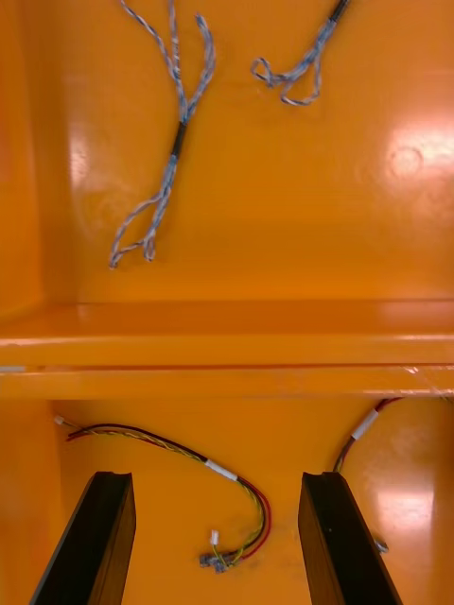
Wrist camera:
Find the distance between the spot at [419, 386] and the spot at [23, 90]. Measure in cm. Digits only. 27.2
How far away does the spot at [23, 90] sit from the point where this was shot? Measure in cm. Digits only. 21.7
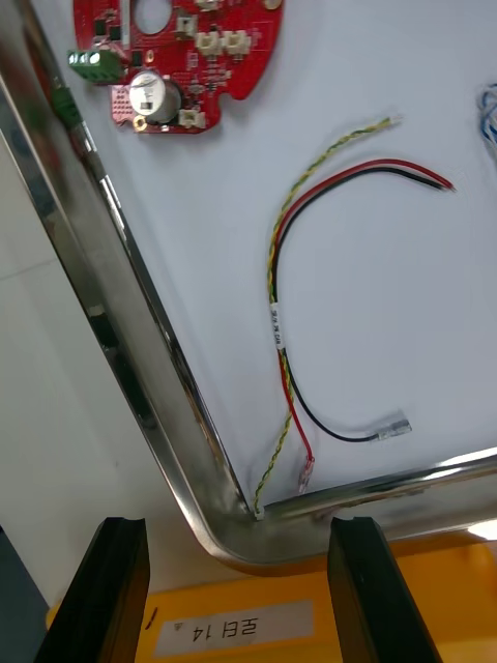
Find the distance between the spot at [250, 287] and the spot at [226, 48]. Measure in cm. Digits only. 9.7
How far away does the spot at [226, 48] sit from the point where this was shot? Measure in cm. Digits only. 15.3
